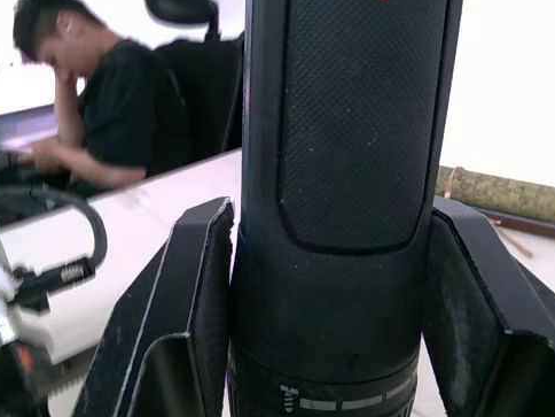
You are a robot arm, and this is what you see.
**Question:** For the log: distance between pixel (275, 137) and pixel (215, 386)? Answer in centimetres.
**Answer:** 4.0 centimeters

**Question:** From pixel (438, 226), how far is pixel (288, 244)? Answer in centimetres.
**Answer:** 2.6 centimeters

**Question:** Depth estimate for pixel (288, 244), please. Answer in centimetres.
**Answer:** 7.3 centimeters

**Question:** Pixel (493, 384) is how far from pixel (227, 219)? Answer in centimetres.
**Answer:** 5.2 centimeters

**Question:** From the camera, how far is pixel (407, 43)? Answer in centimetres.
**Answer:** 6.4 centimeters

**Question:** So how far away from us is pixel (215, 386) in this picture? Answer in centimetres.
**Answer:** 7.0 centimeters

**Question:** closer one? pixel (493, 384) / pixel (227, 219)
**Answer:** Pixel (493, 384)

